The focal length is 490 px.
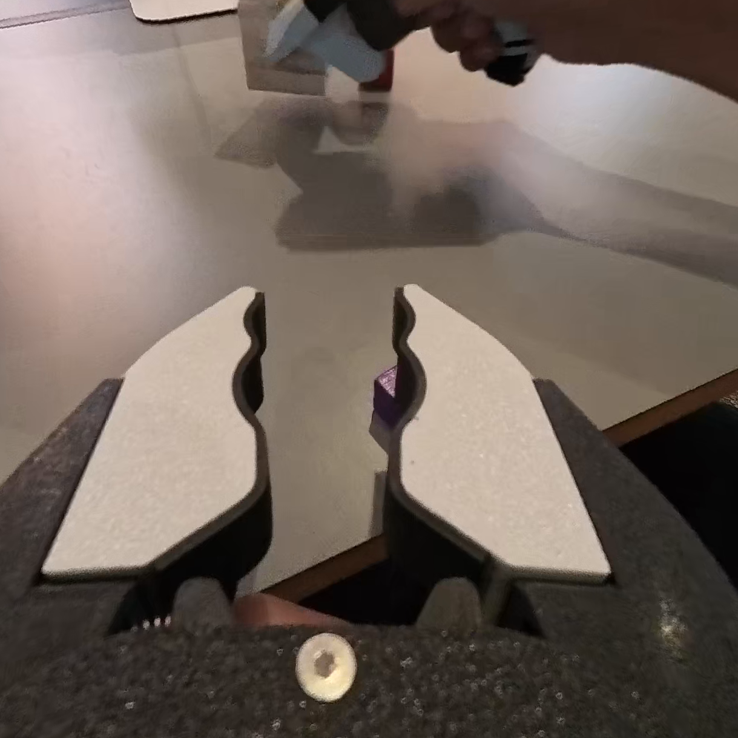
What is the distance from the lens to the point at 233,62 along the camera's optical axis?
1.227 ft

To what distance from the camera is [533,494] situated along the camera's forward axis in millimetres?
75

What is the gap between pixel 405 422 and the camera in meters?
0.09

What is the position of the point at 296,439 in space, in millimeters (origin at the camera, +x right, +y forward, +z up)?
(-28, 179, -25)

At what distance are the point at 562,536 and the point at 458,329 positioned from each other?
50 millimetres

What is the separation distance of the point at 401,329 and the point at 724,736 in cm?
8.8

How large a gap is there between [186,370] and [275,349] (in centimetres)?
11.1

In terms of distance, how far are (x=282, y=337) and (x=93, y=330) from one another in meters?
0.09

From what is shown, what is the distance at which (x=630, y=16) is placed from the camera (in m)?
0.20

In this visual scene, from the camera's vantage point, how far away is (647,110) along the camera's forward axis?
327 mm

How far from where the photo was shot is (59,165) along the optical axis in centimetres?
28.4

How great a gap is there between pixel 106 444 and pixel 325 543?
0.10m

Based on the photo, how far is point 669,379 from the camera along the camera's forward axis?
19.9 centimetres

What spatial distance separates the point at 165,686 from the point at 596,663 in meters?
0.04

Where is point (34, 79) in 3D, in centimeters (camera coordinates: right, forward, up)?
(-27.2, 35.6, 23.5)

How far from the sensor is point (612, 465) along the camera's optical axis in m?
0.08

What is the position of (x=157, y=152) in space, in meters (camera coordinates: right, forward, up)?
(-0.138, 0.293, 0.140)

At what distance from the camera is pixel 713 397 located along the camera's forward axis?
210 millimetres
